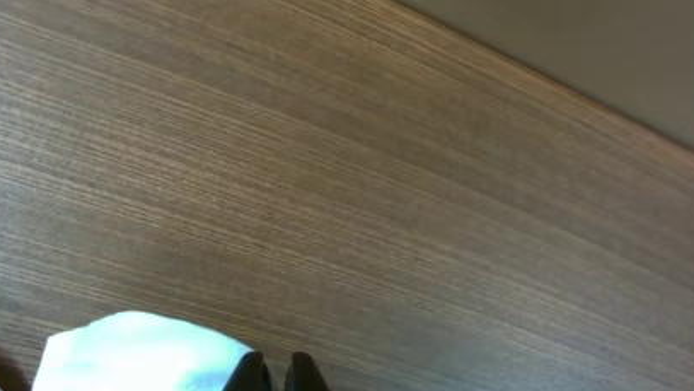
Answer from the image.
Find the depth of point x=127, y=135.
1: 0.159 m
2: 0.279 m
2
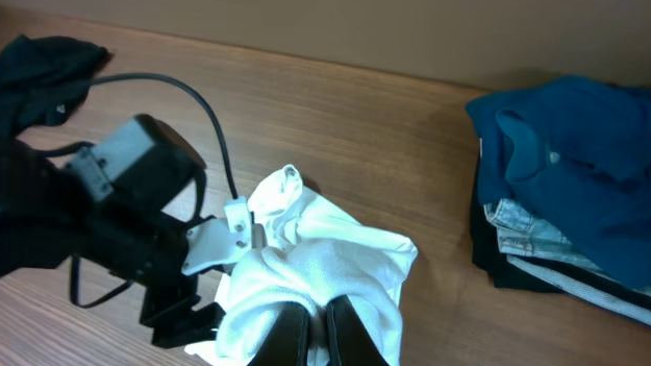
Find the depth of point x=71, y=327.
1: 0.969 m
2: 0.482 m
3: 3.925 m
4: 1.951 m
2
